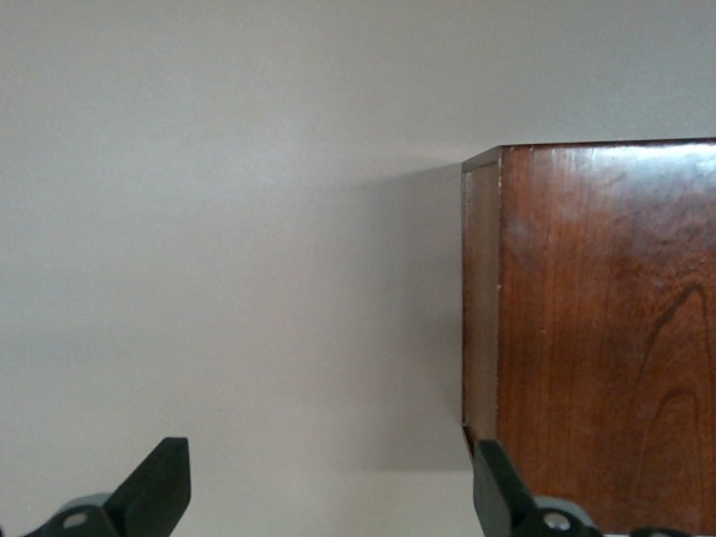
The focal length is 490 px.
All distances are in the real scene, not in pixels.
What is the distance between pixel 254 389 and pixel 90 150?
1.220 feet

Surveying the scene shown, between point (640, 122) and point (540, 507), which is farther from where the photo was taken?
point (640, 122)

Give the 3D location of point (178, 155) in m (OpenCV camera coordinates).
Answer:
(-0.224, -0.141, 0.610)

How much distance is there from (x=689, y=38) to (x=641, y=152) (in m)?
0.291

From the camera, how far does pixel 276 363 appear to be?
25.24 inches

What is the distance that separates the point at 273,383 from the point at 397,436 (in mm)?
180

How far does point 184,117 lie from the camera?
602mm

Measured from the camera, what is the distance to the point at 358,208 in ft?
1.981

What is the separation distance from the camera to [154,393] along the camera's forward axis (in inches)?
25.97

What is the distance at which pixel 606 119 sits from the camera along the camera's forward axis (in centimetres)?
56.8

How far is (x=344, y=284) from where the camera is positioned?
0.619 meters

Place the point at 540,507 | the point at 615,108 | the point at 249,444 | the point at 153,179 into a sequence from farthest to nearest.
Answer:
1. the point at 249,444
2. the point at 153,179
3. the point at 615,108
4. the point at 540,507

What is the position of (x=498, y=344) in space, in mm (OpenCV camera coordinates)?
(118, 64, 404)

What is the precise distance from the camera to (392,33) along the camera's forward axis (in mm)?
570

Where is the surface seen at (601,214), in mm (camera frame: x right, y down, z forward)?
(193, -43, 382)

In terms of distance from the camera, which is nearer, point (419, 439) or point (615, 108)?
point (615, 108)

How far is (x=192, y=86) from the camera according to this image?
1.956ft

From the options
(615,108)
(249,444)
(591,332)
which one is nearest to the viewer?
(591,332)

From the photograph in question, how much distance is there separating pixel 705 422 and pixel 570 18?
446 mm

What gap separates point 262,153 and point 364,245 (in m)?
0.170

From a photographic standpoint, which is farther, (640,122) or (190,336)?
(190,336)

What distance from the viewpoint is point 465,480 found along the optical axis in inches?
25.41

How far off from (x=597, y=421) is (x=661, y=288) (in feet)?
0.403
